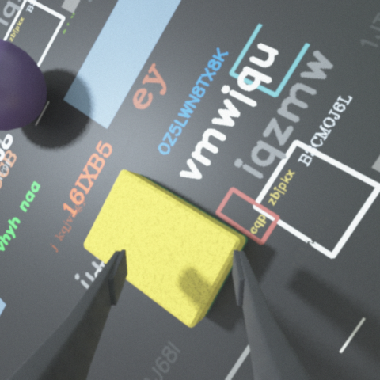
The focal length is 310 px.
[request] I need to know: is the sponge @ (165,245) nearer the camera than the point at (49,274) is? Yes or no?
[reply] Yes.
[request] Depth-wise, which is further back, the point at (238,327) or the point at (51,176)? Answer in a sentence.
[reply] That would be the point at (51,176).
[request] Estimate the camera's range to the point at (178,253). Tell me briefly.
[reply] About 182mm from the camera.
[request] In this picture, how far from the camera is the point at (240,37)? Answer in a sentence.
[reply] I'd estimate 209mm.
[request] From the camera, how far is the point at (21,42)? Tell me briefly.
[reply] Around 286mm.
